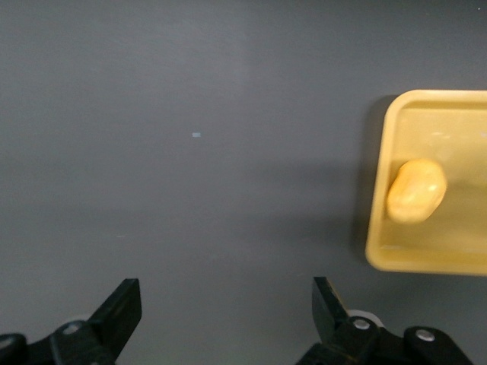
(1) Forward gap along the gripper's axis between gripper tips and the tray at (x=426, y=229)? Tell me briefly.
Solution: Estimated 28.7 cm.
(2) Left/right offset of the tray at (x=426, y=229) with respect to the end effector? Tell me briefly.
Solution: Roughly 28.9 cm to the right.
